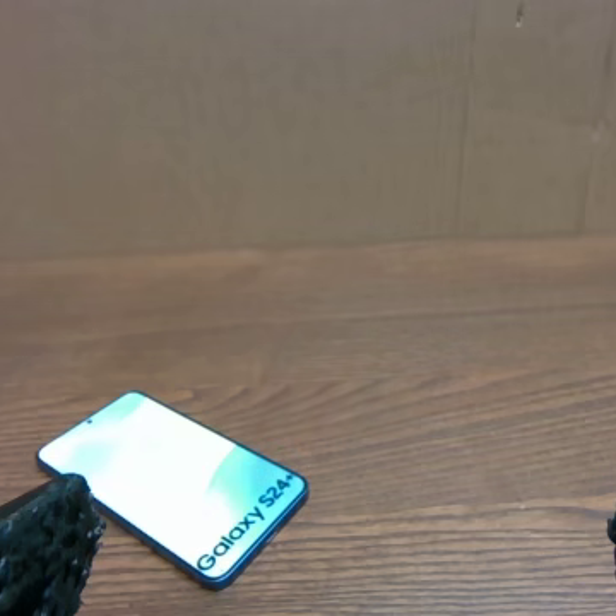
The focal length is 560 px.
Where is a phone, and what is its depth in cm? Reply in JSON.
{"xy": [185, 486], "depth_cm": 30.6}
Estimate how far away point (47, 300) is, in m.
0.511
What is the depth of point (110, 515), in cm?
29.6
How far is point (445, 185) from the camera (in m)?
0.601
